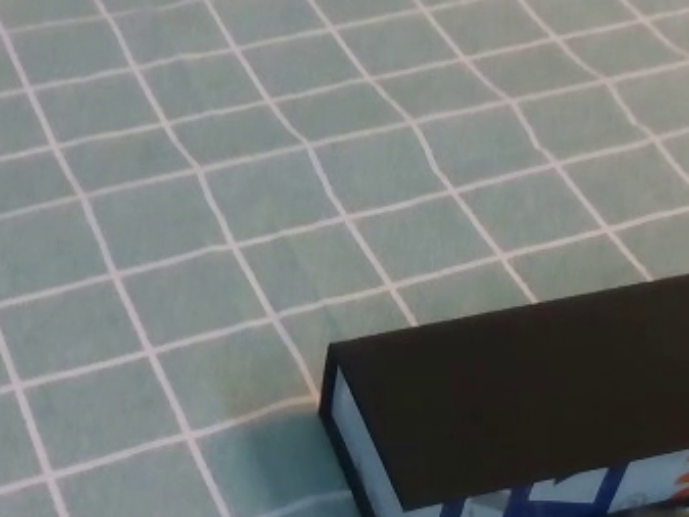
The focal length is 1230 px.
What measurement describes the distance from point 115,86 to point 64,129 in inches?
1.43

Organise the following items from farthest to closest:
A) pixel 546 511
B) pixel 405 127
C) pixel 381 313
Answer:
pixel 405 127 → pixel 381 313 → pixel 546 511

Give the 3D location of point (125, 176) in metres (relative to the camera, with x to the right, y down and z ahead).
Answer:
(-0.090, -0.034, 0.504)

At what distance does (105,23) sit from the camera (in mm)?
580

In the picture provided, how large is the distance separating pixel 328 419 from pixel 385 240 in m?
0.098

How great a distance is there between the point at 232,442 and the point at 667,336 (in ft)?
0.479

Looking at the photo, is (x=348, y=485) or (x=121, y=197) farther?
(x=121, y=197)

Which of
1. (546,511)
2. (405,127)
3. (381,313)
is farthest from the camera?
(405,127)

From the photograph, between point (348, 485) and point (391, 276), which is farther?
point (391, 276)

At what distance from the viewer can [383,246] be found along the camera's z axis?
19.15 inches

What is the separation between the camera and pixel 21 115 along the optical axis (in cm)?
52.7

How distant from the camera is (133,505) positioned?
15.32 inches

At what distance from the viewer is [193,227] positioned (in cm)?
48.5

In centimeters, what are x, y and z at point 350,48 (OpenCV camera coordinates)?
(0.2, -9.7, 58.0)

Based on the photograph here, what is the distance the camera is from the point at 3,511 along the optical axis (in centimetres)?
38.3

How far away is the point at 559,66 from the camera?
1.900ft

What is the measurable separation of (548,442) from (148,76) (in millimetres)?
269

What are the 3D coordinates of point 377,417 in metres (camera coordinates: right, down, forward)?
(0.010, 0.049, 0.377)

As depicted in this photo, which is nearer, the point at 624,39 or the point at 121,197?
the point at 121,197

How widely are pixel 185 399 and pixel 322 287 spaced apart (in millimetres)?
75

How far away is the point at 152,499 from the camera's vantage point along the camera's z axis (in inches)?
15.40

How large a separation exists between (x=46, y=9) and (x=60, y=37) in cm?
2.4

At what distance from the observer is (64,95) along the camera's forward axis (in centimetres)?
53.9
